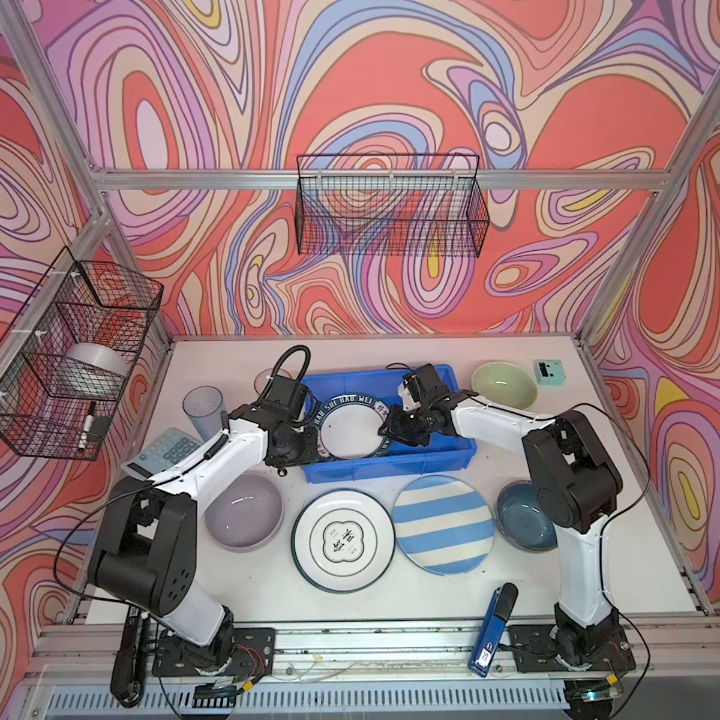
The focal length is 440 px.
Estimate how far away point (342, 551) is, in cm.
84.8
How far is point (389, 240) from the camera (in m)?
1.074
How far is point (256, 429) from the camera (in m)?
0.616
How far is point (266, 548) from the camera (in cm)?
84.3
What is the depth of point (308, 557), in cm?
83.2
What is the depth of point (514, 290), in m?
1.185
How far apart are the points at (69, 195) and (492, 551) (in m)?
1.086
